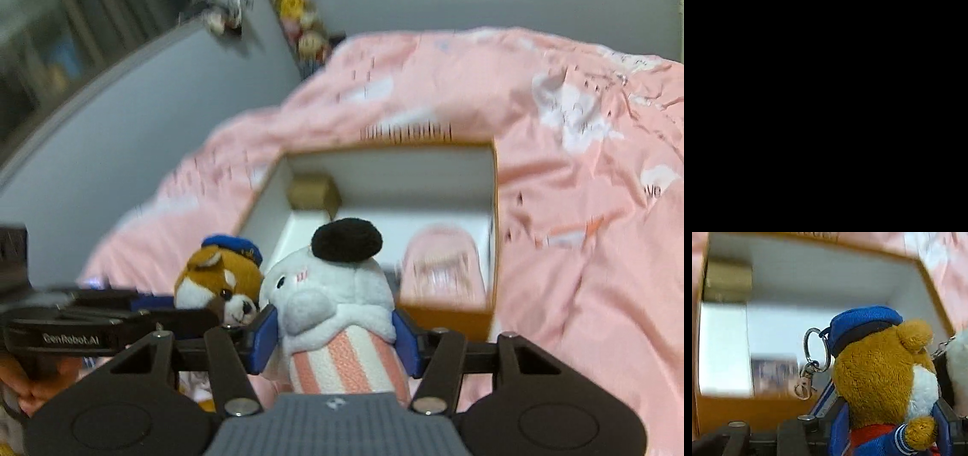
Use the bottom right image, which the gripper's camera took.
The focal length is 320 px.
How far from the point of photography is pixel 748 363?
0.352 m

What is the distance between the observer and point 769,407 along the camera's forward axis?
0.268 metres

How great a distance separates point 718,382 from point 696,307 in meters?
0.104

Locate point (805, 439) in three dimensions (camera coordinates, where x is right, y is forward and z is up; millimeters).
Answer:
(-8, 91, -28)

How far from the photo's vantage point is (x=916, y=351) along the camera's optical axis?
141mm

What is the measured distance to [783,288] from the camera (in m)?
0.451

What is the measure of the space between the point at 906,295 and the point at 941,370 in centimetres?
28.7

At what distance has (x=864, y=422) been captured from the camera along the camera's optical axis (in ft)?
0.443

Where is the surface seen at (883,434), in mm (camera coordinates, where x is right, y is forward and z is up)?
(22, 128, -38)

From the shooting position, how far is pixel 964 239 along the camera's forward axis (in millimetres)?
849

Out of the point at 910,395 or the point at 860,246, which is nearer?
the point at 910,395

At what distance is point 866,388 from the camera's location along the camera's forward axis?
134mm

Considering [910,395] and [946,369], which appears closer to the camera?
[910,395]

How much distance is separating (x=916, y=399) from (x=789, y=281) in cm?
34.5

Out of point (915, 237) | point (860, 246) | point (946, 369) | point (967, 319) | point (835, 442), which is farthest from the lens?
point (915, 237)

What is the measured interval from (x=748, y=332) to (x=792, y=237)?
0.133m

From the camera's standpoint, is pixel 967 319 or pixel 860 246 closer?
pixel 860 246

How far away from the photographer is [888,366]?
13.5cm

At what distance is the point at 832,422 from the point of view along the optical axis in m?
0.109

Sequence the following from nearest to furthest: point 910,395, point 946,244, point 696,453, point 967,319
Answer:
point 696,453 < point 910,395 < point 967,319 < point 946,244

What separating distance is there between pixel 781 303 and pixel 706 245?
0.156 m

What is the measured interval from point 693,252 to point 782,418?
0.286m

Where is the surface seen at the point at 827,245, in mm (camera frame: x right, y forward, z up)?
(-6, 400, 127)
